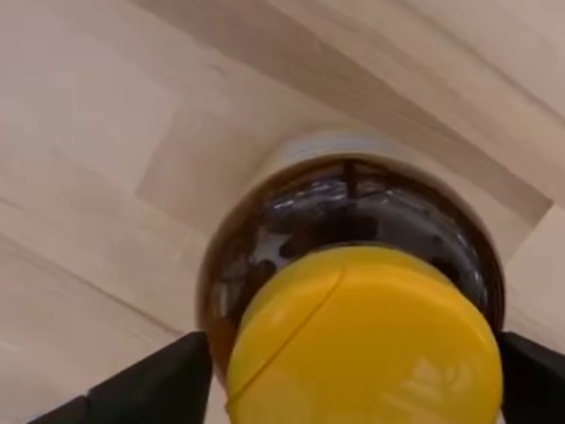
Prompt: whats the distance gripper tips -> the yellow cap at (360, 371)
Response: ~29 mm

